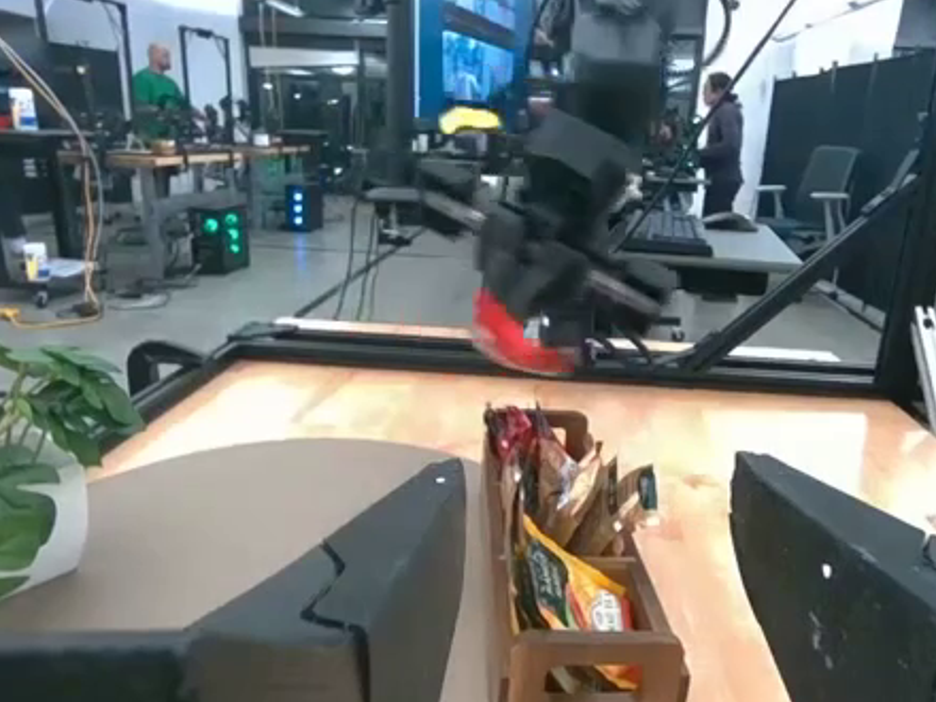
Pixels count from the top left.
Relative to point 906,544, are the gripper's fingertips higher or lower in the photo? higher
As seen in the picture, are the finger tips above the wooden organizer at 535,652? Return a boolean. true
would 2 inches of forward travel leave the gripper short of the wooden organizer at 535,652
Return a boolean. true
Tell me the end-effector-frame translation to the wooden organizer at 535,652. 0.3 inches left, 5.7 inches down, 4.5 inches forward
